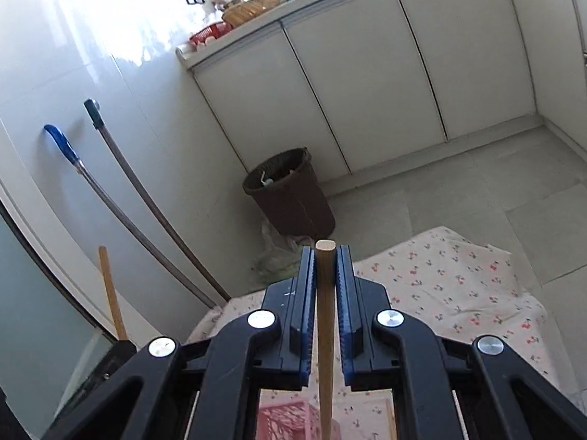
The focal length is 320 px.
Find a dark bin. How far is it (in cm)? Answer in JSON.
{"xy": [295, 204], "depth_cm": 104.1}
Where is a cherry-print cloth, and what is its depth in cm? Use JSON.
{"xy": [460, 286], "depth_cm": 43.7}
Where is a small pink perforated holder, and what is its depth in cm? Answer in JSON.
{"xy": [289, 425], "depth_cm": 32.8}
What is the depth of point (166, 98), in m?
0.956
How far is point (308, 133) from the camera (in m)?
1.206
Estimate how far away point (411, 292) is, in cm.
47.6
